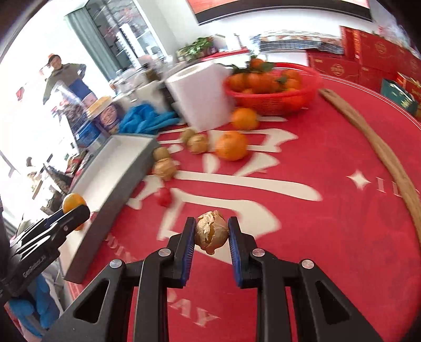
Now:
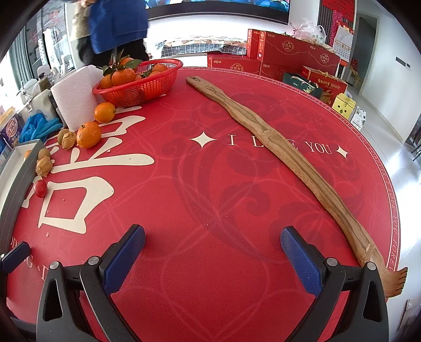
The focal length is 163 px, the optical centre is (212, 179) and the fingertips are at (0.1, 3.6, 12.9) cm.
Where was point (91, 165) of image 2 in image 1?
[242, 184]
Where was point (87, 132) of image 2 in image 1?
[234, 144]
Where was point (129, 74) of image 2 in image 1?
[268, 79]
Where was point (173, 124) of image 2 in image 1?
[327, 151]
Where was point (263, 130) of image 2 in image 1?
[401, 175]
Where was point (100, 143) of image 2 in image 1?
[247, 157]
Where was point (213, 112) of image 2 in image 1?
[359, 144]
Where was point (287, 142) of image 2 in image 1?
[416, 193]
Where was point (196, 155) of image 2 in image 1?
[356, 198]
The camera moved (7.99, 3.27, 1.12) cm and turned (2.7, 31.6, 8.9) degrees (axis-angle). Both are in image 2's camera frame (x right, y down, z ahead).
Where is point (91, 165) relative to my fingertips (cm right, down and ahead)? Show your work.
Same point in image 1: (242, 184)
Lens distortion: too large to triangulate
Depth by eye: about 15.3 cm
Right of the camera: about -14.2 cm
Down from the camera: about -1.7 cm
Offset = (right, down, depth) - fingertips = (-14.2, -1.7, 15.3) - (0.1, 3.6, 12.9) = (-14.3, -5.3, 2.4) cm
If I closed now, would that point be between the fingertips? no
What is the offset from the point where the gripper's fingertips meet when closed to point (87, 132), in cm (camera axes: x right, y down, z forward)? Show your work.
Same point in image 1: (234, 144)
Lens distortion: too large to triangulate
Depth by eye: about 15.3 cm
Right of the camera: about -15.7 cm
Down from the camera: about -6.0 cm
Offset = (right, down, depth) - fingertips = (-15.7, -6.0, 15.3) - (0.1, 3.6, 12.9) = (-15.8, -9.6, 2.4) cm
If I closed now, would that point be between the fingertips? no
